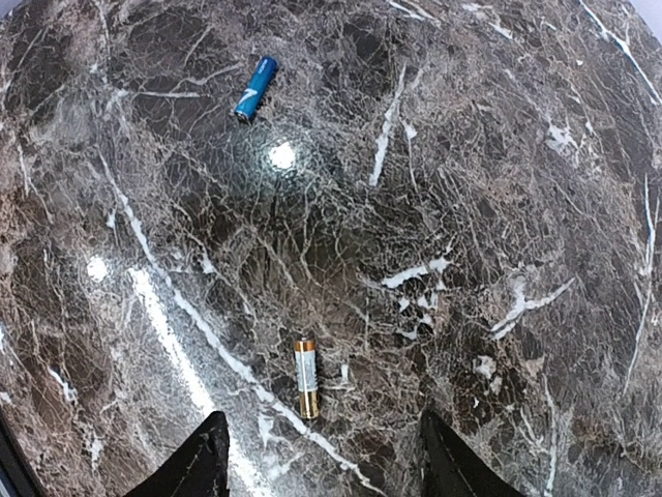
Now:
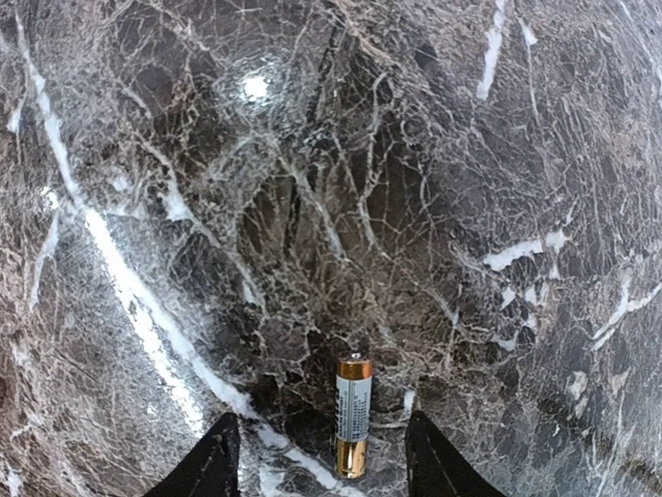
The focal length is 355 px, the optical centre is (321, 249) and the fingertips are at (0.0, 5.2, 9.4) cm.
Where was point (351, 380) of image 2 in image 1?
[301, 352]
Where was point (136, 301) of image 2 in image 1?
[188, 317]
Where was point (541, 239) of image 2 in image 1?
[425, 265]
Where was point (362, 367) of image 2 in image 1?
[307, 344]
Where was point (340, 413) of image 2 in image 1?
[298, 373]
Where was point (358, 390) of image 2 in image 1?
[305, 358]
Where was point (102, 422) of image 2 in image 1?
[165, 391]
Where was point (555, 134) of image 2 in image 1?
[432, 195]
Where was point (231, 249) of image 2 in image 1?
[236, 286]
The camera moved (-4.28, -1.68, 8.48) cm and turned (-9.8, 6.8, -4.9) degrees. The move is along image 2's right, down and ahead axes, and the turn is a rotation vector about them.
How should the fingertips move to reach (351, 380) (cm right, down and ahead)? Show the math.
Match in image 1: (301, 352)
Lens distortion: small
With the camera's turn undone = (301, 352) rotated by (9.8, -6.8, 4.9) degrees = (254, 286)
Disparity in x = 254 - 351 = -97 px
Pixels from centre = 254 - 321 = -67 px
Depth = (focal length * move right - pixels from centre * move ahead) / disparity = (355 * (-4.28) - (-67) * 8.48) / (-97) = (-1519.4 - (-568.16)) / (-97) = -951.24 / (-97) = 9.8 cm
Right of the camera ~ 0.9 cm
Down from the camera ~ 3.8 cm
From the fingertips = (right, down, depth) - fingertips = (0.9, 3.8, 9.8) - (0.0, 5.2, 9.4) = (0.9, -1.4, 0.4) cm
Between the fingers? maybe
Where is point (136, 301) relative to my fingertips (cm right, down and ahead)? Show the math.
Match in image 1: (188, 317)
Lens distortion: significant, but it mostly cancels in the depth
With the camera's turn undone = (188, 317) rotated by (9.8, -6.8, 4.9) degrees = (137, 244)
Disparity in y = 244 - 301 = -57 px
Pixels from centre = 244 - 249 = -5 px
Depth = (focal length * move down - pixels from centre * move ahead) / disparity = (355 * (-1.68) - (-5) * 8.48) / (-57) = (-596.4 - (-42.4)) / (-57) = -554 / (-57) = 9.7 cm
Right of the camera ~ -5.6 cm
Down from the camera ~ 1.6 cm
From the fingertips = (right, down, depth) - fingertips = (-5.6, 1.6, 9.7) - (0.0, 5.2, 9.4) = (-5.6, -3.6, 0.3) cm
Between the fingers? no
